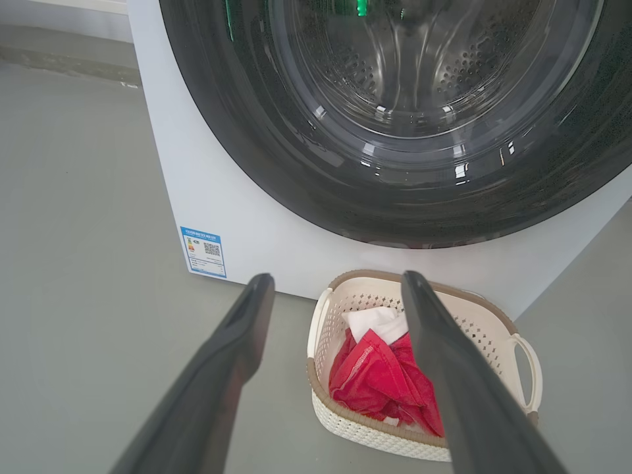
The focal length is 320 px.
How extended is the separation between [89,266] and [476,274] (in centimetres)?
63.9

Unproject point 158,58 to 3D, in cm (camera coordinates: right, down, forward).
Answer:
(-17.2, -19.6, 36.5)

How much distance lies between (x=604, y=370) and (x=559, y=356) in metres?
0.11

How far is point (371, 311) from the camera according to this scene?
497mm

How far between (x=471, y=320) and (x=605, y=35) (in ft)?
1.31

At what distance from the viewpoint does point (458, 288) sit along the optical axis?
50.4 cm

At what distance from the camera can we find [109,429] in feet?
1.32

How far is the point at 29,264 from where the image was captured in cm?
54.1

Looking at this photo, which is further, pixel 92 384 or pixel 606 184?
pixel 92 384

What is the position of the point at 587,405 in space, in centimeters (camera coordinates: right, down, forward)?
(50.9, 31.7, 53.4)

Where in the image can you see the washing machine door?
(416,198)

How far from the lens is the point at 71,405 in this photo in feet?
1.35

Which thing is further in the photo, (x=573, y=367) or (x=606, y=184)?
(x=573, y=367)

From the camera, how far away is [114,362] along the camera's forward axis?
0.46 m

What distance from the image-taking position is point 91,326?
490mm

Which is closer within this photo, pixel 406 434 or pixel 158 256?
pixel 406 434

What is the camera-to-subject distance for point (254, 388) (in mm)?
466

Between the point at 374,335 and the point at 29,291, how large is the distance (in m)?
0.54
